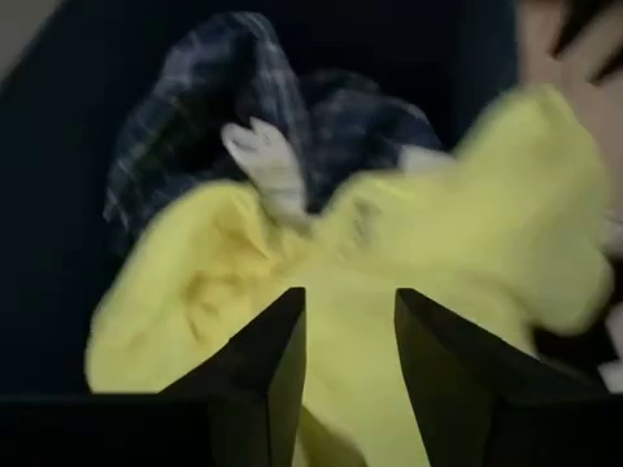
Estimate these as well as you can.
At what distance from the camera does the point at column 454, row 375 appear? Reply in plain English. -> Around 7.1cm.
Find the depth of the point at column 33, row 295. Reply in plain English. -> Roughly 30.0cm.
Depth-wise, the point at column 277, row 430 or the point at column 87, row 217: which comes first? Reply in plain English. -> The point at column 277, row 430, I think.
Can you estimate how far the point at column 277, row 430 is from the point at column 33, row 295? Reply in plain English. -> Roughly 30.4cm.
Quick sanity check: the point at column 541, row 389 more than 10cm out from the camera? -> No.
